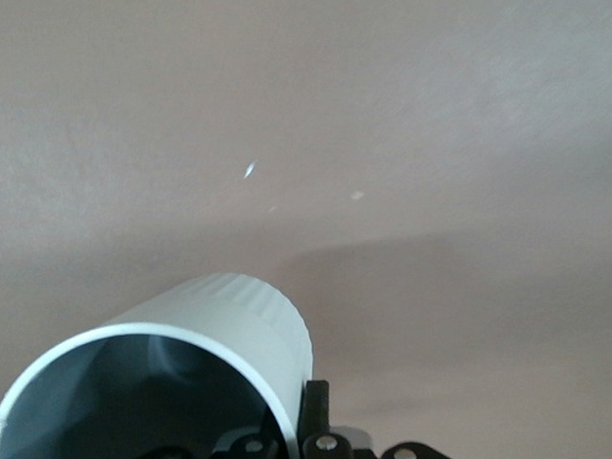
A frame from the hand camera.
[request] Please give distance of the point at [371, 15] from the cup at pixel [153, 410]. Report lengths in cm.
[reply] 22.2 centimeters.
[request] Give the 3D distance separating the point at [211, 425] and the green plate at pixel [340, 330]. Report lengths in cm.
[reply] Green plate not found.
